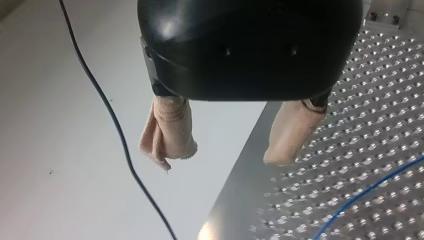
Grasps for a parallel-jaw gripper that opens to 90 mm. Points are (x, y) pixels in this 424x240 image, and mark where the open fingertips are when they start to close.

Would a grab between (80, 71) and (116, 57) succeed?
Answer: No

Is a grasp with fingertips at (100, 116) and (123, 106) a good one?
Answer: Yes

